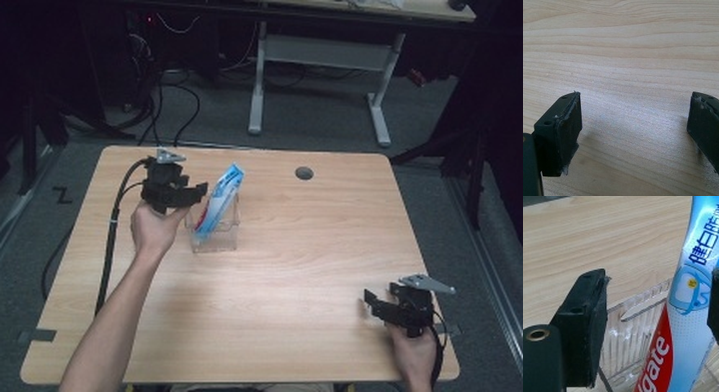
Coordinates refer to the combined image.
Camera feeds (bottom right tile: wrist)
Question: If I'm looking through this camera, how far away is the tube @ column 703, row 288? Use millimeters. Roughly is fine. Digits only.
Answer: 147

Question: Guess how far the holder @ column 637, row 331 is from the lens. Use millimeters. Roughly is fine. Digits only.
Answer: 189

Question: From where this photo was taken, how far away is point column 670, row 368? Use millimeters. Roughly is fine. Digits only.
Answer: 166

Question: Tell me which of point column 697, row 358 and point column 608, row 255 sits nearer to the lens.
Answer: point column 697, row 358

Question: Work out whether point column 599, row 203 or point column 701, row 314 is the more distant one.
Answer: point column 599, row 203

